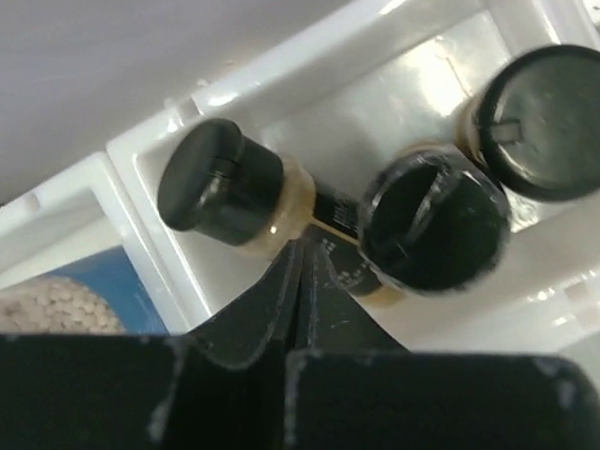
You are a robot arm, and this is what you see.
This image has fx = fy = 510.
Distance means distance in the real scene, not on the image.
Query: How distant is the spot at x=74, y=180 from the spot at x=445, y=362? Round it.
Result: Around 18cm, point to point.
Query: Which is closer: the spot at x=74, y=180, the spot at x=445, y=362?
Result: That would be the spot at x=445, y=362.
Query: What's the camera depth reading for the spot at x=223, y=40? Round it.
Result: Its depth is about 20cm.
Query: Who's closer to the camera, the spot at x=477, y=409 or the spot at x=481, y=225?
Result: The nearer one is the spot at x=477, y=409.
Query: Which one's further back, the spot at x=133, y=44 or the spot at x=492, y=254?
Result: My answer is the spot at x=133, y=44.
